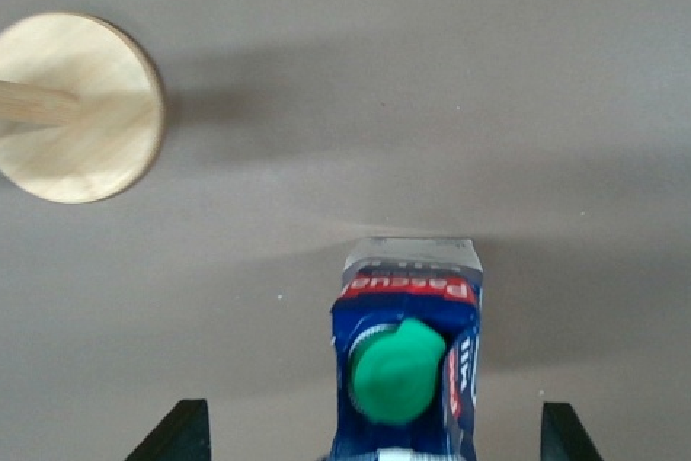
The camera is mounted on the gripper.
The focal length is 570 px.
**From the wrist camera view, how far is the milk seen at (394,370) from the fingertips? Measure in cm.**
3.4 cm

